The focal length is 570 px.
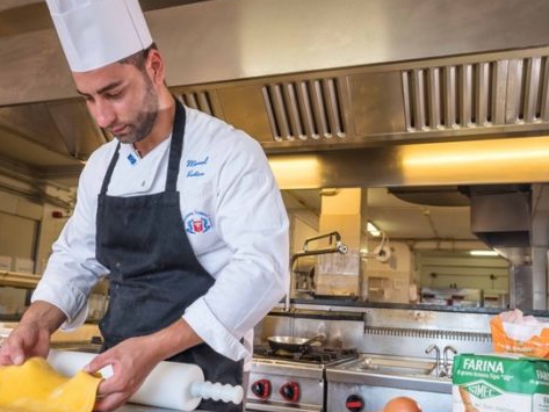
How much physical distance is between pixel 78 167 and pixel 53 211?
1260mm

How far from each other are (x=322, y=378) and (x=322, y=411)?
0.42ft

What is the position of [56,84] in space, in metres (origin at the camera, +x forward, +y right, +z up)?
(2.71, -1.07, 0.60)

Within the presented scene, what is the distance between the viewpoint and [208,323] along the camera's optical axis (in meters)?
1.12

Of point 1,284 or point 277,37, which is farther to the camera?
point 1,284

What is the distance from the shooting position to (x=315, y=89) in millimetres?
2531

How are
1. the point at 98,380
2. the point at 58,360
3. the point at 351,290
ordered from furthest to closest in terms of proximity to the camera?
the point at 351,290, the point at 58,360, the point at 98,380

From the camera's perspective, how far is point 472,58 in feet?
6.90

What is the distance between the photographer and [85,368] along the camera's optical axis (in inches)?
40.3

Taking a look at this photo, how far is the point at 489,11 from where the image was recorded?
80.3 inches

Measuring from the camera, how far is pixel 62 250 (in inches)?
59.9

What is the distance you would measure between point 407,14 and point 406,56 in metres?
0.16

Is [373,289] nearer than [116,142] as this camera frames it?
No

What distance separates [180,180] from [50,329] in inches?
18.7

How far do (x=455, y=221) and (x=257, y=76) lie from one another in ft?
24.5

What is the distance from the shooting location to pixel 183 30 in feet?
8.25

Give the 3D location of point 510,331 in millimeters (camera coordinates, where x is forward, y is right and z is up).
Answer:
(785, 319, -170)

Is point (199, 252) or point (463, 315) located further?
point (463, 315)

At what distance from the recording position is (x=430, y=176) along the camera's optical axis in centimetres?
337

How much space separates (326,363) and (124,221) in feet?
3.91

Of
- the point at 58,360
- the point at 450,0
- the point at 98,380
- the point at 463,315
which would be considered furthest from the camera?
the point at 463,315

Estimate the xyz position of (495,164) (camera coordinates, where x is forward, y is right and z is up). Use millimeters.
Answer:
(3244, 1231, 234)

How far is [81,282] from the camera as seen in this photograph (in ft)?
4.87
